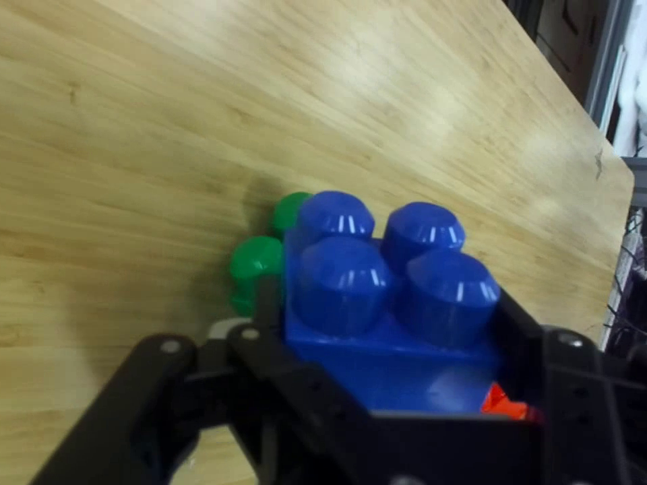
Q: point column 406, row 167 or the blue block at column 393, row 380 nearer to camera
Use a full sentence.
A: Comparing point column 406, row 167 with the blue block at column 393, row 380, the nearer to the camera is the blue block at column 393, row 380.
Q: Tell me the depth offset from point column 346, row 312 to point column 204, row 448. Use a full sentence.
A: Compared with point column 346, row 312, point column 204, row 448 is farther from the lens by 0.094 metres.
Q: Depth reading at point column 255, row 172? Use a full sentence.
A: The camera sees point column 255, row 172 at a depth of 0.230 metres.
Q: Is point column 515, row 81 at less than 0.2 metres from the camera?
A: No
Q: Depth of point column 379, row 312 from the viewer? Use a full sentence.
A: Measured from the camera, point column 379, row 312 is 0.145 metres away.
Q: Compute the depth of point column 220, row 214 in camera coordinates. Use a full sentence.
A: By my estimate, point column 220, row 214 is 0.218 metres from the camera.
